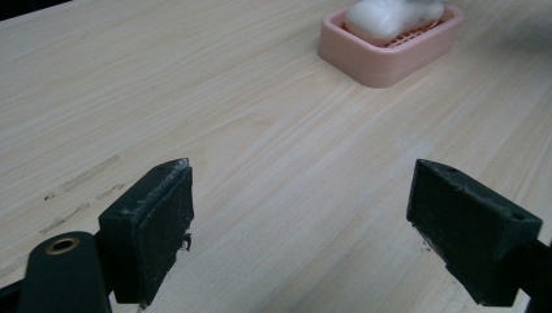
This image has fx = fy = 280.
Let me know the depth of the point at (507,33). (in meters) 0.303 m
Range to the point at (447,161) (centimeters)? 19.8 cm
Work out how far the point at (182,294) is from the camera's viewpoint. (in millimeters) 147 mm
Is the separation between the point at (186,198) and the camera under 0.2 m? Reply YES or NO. YES
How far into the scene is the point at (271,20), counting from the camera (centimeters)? 32.7 cm
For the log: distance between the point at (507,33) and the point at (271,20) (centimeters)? 25.8 cm
